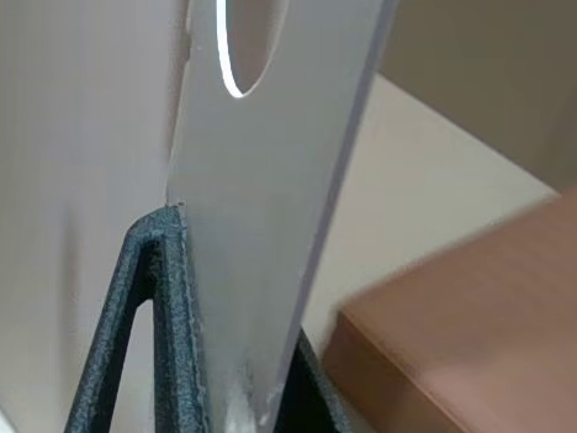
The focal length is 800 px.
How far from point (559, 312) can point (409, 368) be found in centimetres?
14.1

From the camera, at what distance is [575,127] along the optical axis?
3.190ft

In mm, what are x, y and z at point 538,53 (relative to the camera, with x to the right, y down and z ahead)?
(265, -178, 973)

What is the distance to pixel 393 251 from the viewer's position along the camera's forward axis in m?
0.85

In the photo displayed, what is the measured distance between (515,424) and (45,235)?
0.44 metres

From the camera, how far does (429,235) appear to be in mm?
872

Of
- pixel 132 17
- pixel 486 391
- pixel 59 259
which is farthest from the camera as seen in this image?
pixel 59 259

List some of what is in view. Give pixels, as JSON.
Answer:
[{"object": "card", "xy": [295, 140]}]

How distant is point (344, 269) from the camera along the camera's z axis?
82.8 cm

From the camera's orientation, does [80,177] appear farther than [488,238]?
No

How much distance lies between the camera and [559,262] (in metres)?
0.75

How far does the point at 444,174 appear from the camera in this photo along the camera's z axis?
0.95m

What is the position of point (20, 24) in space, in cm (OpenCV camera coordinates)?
(-22.1, -16.0, 63.7)

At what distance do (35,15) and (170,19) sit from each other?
183mm

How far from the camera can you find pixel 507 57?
100.4 cm

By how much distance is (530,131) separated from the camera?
1.02 meters

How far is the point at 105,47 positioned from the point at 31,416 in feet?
2.00

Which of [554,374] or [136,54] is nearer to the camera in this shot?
[136,54]
